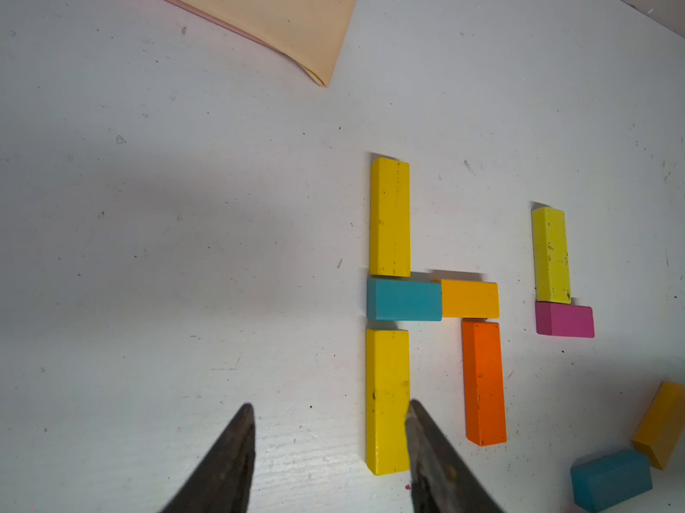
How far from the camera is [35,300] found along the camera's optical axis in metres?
0.155

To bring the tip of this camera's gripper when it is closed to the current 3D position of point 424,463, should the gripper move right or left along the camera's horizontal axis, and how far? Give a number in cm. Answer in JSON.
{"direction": "right", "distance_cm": 2.7}

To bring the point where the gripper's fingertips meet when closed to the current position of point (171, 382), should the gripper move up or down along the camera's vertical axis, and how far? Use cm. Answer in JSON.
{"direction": "down", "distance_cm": 2.4}

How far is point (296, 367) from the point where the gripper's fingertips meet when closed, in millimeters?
114

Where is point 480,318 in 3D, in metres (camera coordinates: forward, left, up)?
(0.255, -0.118, -0.050)

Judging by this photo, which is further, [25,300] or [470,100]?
[470,100]

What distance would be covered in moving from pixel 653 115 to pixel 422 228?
452 millimetres

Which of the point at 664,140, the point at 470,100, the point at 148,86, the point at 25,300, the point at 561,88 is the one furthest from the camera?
the point at 664,140

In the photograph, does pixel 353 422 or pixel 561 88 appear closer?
pixel 353 422

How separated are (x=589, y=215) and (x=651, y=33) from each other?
37.1cm

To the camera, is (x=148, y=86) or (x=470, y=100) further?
(x=470, y=100)

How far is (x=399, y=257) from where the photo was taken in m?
0.230

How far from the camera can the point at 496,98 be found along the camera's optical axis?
32.0 cm

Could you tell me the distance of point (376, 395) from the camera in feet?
0.680

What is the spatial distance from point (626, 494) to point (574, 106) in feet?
1.298

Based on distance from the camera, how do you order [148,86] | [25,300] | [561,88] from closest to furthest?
[25,300] → [148,86] → [561,88]

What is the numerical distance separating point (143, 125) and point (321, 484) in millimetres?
260

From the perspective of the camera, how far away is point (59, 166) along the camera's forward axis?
167 millimetres

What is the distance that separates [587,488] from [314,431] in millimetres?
265

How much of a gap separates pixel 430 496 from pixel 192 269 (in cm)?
17.2

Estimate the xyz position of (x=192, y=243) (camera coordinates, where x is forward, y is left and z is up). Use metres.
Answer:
(0.189, 0.102, 0.008)

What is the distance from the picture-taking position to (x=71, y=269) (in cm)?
16.3

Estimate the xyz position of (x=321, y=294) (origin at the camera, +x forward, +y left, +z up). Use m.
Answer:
(0.217, 0.017, -0.027)

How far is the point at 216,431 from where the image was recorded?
0.591ft

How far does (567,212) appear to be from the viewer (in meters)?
0.336

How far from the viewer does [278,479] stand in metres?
0.190

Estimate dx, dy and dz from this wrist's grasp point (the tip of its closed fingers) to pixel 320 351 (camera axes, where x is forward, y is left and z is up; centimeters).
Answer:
(11.5, 1.2, -1.6)
